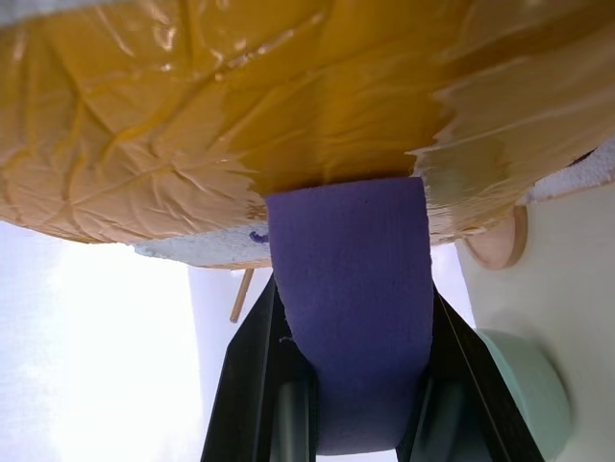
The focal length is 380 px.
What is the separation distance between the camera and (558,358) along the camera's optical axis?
0.34 m

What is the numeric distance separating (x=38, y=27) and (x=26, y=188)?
0.112ft

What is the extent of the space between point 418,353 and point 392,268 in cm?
1.6

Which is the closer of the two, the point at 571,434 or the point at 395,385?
the point at 395,385

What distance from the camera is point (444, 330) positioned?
0.07 m

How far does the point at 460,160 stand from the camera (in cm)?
6.3

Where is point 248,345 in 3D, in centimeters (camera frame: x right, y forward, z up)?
(-1.0, 6.5, -1.9)

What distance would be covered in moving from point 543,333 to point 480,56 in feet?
1.28

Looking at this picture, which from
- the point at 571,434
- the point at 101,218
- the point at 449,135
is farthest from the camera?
the point at 571,434

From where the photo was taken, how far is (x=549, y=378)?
0.33 metres

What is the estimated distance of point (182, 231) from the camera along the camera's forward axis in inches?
3.39

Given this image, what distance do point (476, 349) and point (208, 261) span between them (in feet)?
0.28

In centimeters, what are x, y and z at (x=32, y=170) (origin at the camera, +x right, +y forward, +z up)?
(-4.5, 6.2, 1.0)

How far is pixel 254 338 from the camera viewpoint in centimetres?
6.6

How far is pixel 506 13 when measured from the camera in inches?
1.61

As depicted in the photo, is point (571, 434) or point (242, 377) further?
point (571, 434)

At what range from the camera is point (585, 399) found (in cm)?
31.4

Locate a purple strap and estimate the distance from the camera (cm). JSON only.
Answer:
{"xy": [350, 250], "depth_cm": 5.7}
